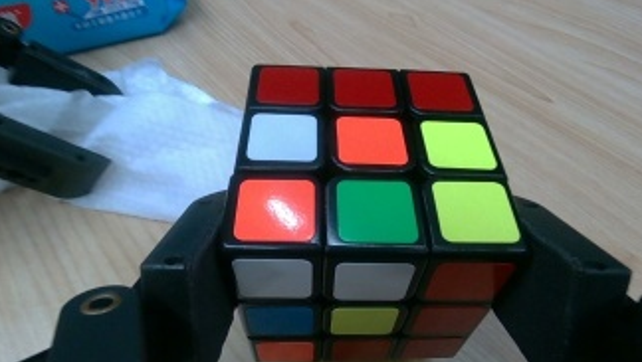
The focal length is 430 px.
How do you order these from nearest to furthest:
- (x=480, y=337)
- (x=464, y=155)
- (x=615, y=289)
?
(x=615, y=289) → (x=464, y=155) → (x=480, y=337)

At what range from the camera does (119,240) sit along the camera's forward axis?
160mm

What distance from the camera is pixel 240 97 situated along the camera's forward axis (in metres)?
0.218

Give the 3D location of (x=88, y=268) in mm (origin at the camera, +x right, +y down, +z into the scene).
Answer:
(-84, 31, 152)

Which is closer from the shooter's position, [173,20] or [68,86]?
[68,86]

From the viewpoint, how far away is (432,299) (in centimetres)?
7.8

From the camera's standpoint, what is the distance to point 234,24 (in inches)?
10.45

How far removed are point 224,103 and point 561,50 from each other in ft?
0.630

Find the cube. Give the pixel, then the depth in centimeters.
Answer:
[365,194], 7.3 centimeters

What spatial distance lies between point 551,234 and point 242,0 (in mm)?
264

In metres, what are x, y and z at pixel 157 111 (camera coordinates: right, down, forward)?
(-0.063, -0.027, 0.167)

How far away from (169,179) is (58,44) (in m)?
0.126

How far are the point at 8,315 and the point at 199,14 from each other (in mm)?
201

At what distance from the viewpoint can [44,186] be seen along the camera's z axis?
0.522 feet

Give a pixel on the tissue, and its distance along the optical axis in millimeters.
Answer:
(147, 139), 164 millimeters

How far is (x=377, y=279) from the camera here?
7.2 cm

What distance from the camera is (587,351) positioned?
63 millimetres

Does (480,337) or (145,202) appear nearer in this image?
(480,337)

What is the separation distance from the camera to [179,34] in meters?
0.257
